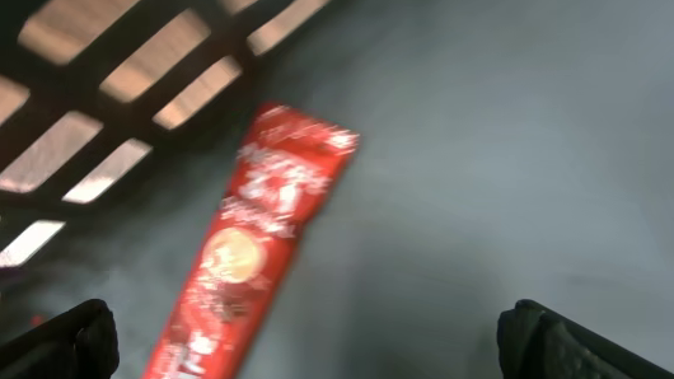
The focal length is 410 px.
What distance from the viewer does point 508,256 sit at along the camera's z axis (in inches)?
5.39

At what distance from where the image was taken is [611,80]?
0.139 m

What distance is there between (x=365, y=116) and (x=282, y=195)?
0.039 m

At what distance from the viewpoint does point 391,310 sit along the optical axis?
138 mm

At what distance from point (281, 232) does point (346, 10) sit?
78 mm

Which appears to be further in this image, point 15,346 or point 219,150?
point 219,150

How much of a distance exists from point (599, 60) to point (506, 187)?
0.053 meters

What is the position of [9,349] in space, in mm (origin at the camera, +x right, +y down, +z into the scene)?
(-54, 26, 65)

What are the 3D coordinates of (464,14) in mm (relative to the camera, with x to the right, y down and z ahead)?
(44, -61, 143)

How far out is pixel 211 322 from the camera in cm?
13.1

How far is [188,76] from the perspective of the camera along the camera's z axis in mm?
111

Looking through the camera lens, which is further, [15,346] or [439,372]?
[439,372]

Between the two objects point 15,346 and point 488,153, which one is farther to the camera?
point 488,153

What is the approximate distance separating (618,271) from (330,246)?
91mm

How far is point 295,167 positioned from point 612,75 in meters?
0.109

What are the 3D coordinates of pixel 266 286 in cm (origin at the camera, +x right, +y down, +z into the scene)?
(-2.3, 3.1, 13.4)

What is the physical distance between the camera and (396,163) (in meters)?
0.141

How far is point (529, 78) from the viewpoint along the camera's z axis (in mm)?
140

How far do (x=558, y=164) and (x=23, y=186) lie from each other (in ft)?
0.515

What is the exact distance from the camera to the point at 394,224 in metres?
0.140

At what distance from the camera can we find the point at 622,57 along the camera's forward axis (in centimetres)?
13.9
